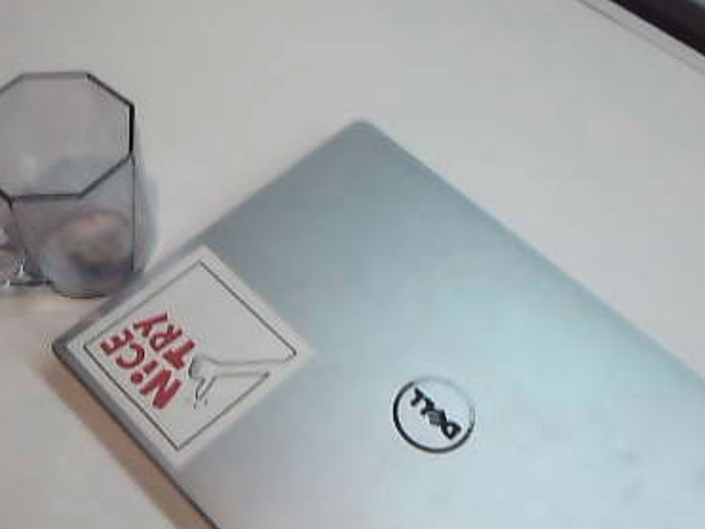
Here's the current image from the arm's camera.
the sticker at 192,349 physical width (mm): 90
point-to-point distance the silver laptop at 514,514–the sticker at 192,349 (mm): 175
